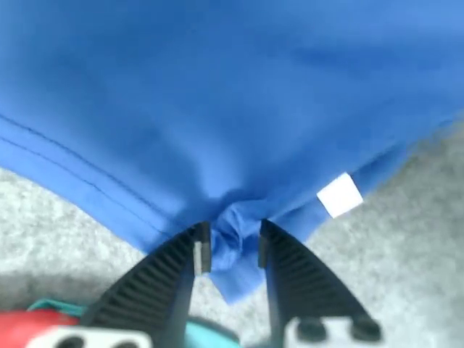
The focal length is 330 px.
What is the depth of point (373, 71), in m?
0.12
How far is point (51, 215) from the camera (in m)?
0.14
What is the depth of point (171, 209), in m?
0.13
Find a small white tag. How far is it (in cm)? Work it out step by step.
Location: (341, 196)
Edge pixels: (325, 206), (355, 186)
Size in pixels = √((355 − 325)² + (206 − 186)²) = 36 px
Physical size ≈ 1.4 cm
Distance from the camera = focal length × physical size / size in pixels = 330 × 1.4 / 36 = 12.8 cm
